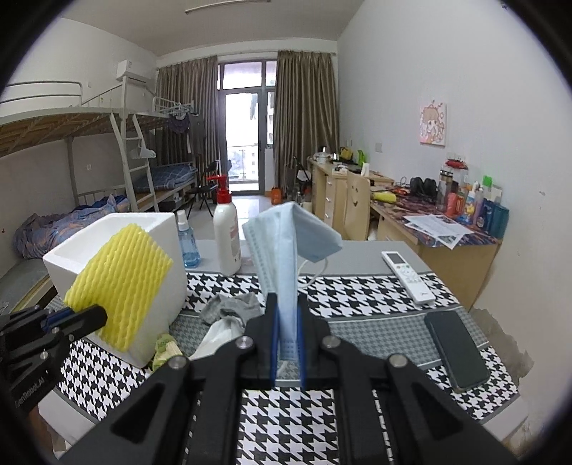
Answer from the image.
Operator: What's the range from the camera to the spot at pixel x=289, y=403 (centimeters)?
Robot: 20.6 cm
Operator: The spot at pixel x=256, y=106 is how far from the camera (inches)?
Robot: 132.4 in
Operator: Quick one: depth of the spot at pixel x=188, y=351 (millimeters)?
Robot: 265 mm
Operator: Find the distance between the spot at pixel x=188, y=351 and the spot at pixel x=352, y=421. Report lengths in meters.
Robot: 0.294 m
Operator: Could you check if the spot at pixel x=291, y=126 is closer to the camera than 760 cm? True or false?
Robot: True
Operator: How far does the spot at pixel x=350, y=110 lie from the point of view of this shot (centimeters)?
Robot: 268.3 cm
